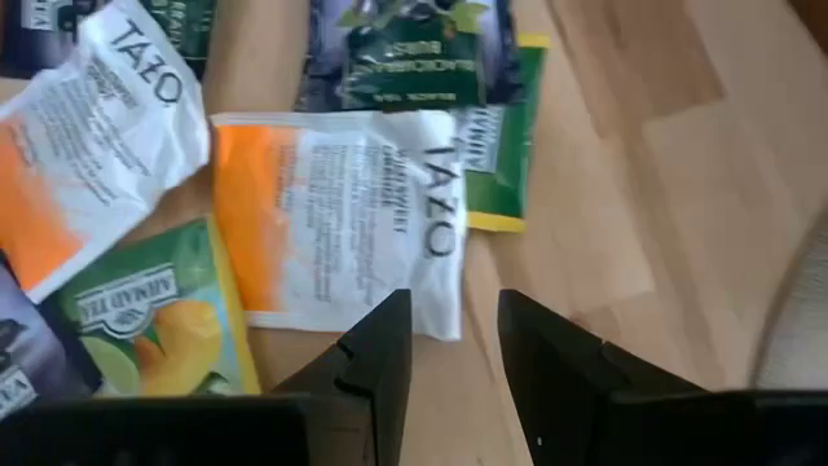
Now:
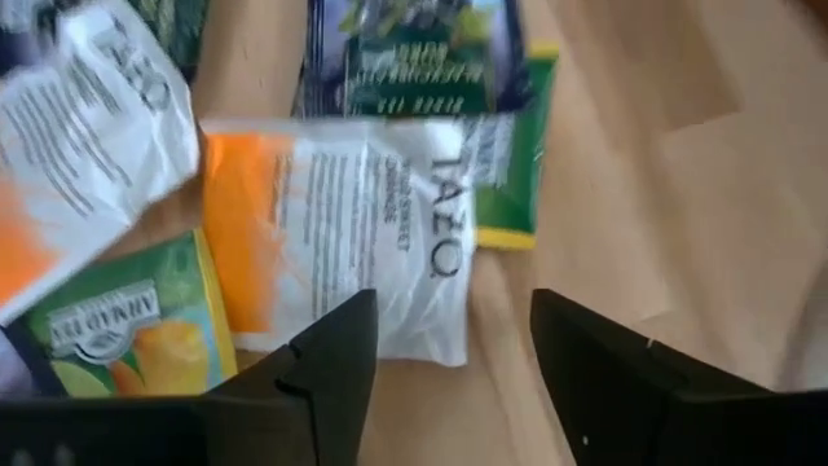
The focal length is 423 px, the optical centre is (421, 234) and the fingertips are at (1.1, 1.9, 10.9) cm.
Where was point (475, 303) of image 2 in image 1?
[467, 280]
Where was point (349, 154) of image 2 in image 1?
[349, 144]
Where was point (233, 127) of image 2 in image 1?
[241, 121]
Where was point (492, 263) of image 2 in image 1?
[483, 244]
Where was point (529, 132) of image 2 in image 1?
[519, 121]
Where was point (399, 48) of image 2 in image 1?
[395, 41]
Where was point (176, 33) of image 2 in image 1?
[186, 31]
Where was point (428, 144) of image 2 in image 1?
[422, 134]
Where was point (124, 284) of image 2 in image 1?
[144, 266]
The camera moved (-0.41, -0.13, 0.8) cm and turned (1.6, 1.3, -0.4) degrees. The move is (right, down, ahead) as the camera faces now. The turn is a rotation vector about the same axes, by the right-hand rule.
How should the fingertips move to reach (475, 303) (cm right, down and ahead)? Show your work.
In image 1: (467, 280)
Lens distortion: small
Corrected for the turn = (467, 280) rotated by (-1.6, -1.3, 0.4) degrees = (457, 292)
Shift in x = 457 - 475 = -18 px
Pixels from centre = 457 - 421 = 36 px
Depth = (focal length * move right - pixels from centre * move ahead) / shift = (423 * (-0.41) - 36 * 0.8) / (-18) = (-173.43 - 28.8) / (-18) = -202.23 / (-18) = 11.2 cm
Right of the camera = (x - centre x) * depth / focal length = (475 - 421) * 11.2 / 423 = 1.4 cm
Down from the camera = (y - centre y) * depth / focal length = (303 - 234) * 11.2 / 423 = 1.8 cm
Offset = (right, down, depth) - fingertips = (1.4, 1.8, 11.2) - (1.1, 1.9, 10.9) = (0.3, -0.1, 0.3) cm
If I closed now, would that point be between the fingertips? yes
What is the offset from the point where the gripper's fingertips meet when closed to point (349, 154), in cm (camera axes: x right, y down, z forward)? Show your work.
In image 1: (349, 144)
Lens distortion: small
Corrected for the turn = (349, 144) rotated by (-1.6, -1.3, 0.4) degrees = (340, 155)
Shift in x = 340 - 349 = -9 px, too small to triangulate
Depth ~ 11.3 cm
Right of the camera = (x - centre x) * depth / focal length = (349 - 421) * 11.3 / 423 = -1.9 cm
Down from the camera = (y - centre y) * depth / focal length = (154 - 234) * 11.3 / 423 = -2.1 cm
Offset = (right, down, depth) - fingertips = (-1.9, -2.1, 11.3) - (1.1, 1.9, 10.9) = (-3.0, -4.0, 0.4) cm
If I closed now, would that point be between the fingertips? no
